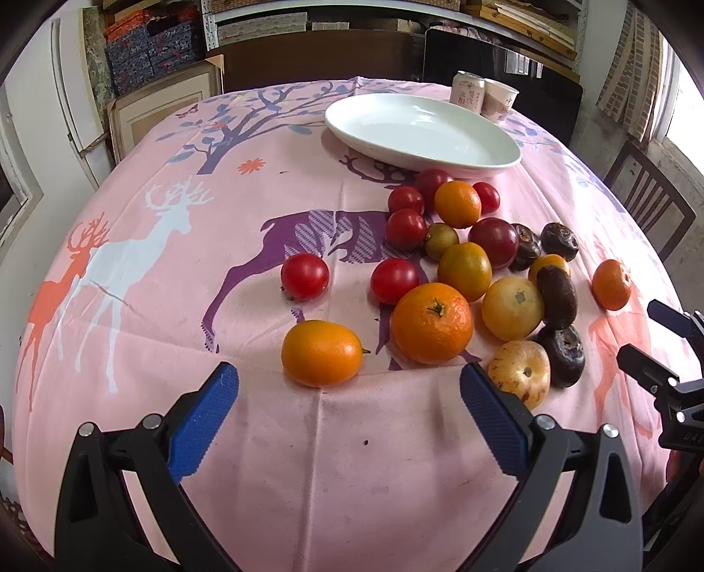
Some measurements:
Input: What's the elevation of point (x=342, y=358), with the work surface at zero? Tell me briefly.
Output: It's 27mm up.
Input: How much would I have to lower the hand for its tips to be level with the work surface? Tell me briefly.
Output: The tips are 18mm up.
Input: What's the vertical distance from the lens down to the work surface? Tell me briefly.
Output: The camera is at 146mm.
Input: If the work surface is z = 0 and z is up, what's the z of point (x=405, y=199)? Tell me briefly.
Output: It's 23mm up.
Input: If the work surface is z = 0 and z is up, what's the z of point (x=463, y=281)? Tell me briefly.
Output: It's 25mm up.
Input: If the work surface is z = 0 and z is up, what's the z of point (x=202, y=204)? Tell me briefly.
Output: Its height is 0mm.
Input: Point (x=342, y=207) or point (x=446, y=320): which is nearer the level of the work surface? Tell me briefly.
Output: Point (x=342, y=207) is lower.
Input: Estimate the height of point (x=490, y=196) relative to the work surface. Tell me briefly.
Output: Its height is 20mm.
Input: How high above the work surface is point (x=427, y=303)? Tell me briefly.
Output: It's 35mm up.
